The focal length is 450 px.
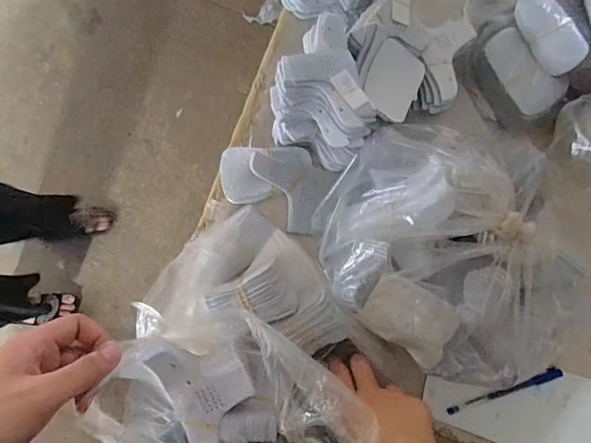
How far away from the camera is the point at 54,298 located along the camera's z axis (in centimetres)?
132.9

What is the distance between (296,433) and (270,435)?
2.4 cm

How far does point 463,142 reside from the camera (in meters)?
0.506

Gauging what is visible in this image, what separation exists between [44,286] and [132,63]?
31.58 inches

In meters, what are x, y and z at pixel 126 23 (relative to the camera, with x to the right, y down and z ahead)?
(-0.604, -0.708, 1.613)

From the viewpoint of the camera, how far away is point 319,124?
1.686 ft

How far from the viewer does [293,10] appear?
63.7 cm

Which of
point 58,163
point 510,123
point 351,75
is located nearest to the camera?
point 351,75

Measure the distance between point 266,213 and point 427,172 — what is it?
0.208 m

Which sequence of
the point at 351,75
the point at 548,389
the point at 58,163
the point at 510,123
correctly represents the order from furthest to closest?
the point at 58,163 → the point at 510,123 → the point at 548,389 → the point at 351,75

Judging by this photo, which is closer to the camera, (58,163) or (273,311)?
(273,311)

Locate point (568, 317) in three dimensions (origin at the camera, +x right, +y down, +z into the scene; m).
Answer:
(0.294, 0.103, 0.485)

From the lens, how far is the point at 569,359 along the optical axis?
53.3cm

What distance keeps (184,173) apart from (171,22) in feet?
1.834

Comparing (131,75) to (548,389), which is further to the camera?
(131,75)

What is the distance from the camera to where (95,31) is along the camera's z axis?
1.609 metres

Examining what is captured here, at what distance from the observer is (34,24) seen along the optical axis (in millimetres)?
1596

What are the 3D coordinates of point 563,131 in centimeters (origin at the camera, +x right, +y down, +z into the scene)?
(32.4, -10.9, 54.7)

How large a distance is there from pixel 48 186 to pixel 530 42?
1.423 meters

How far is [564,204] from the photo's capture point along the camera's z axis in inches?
19.46

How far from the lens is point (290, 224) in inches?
22.55

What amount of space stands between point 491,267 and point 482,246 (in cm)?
2.2

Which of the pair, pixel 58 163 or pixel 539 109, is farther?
pixel 58 163
